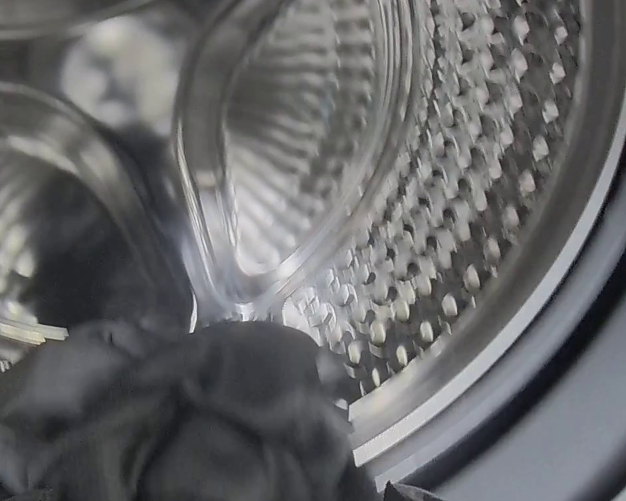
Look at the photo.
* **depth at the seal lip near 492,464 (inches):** 4
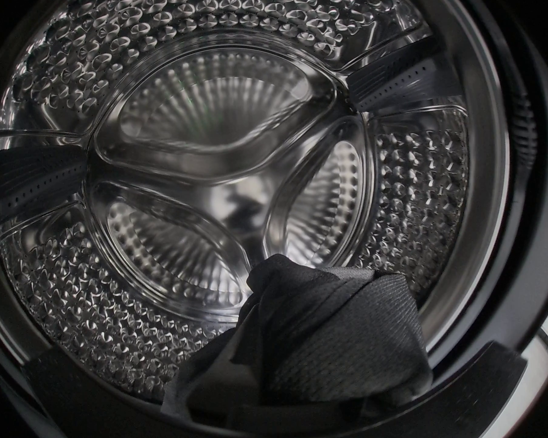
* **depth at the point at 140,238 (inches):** 8
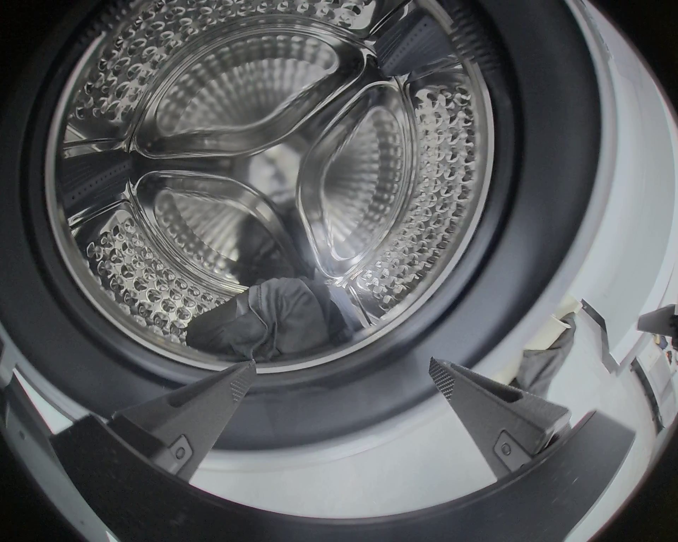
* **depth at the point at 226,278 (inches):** 13
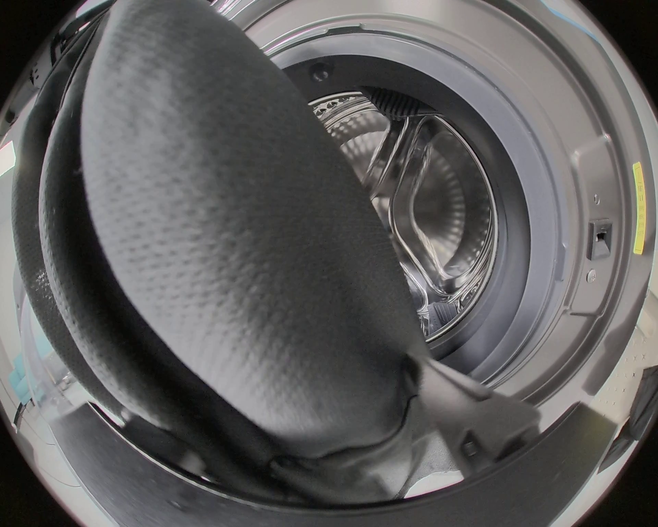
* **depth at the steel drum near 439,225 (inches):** 13
